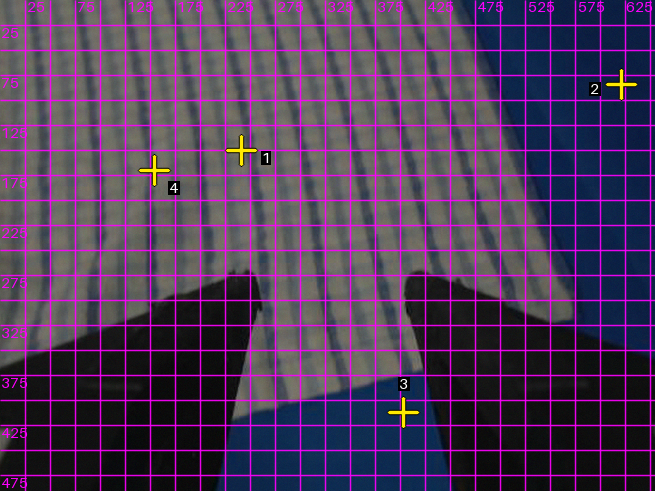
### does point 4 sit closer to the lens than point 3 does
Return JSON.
{"result": false}

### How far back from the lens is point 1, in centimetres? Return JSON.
{"result_cm": 40.5}

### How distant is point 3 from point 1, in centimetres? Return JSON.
{"result_cm": 16.3}

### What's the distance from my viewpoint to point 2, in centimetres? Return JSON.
{"result_cm": 42.1}

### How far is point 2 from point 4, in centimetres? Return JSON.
{"result_cm": 25.3}

